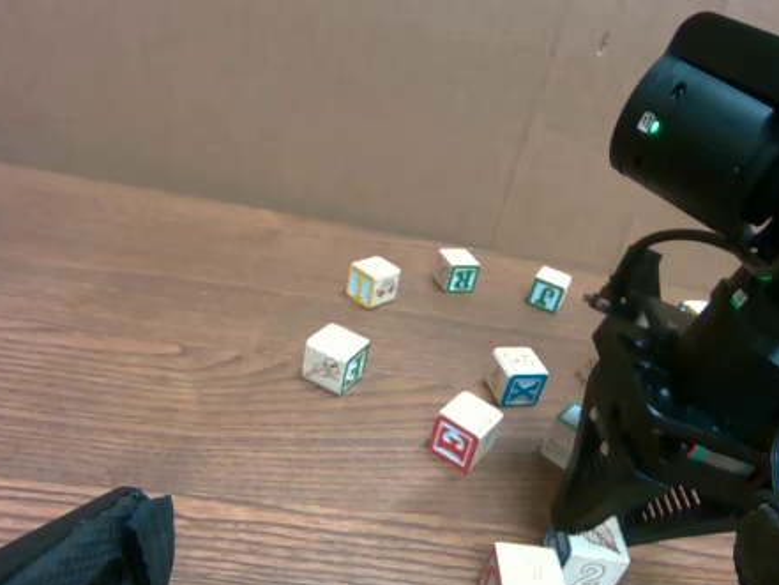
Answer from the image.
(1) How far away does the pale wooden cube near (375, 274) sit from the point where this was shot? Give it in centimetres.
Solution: 45.8 centimetres
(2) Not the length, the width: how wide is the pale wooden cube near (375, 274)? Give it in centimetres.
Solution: 4.0 centimetres
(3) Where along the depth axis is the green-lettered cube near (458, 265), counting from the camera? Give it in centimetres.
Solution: 51.1 centimetres
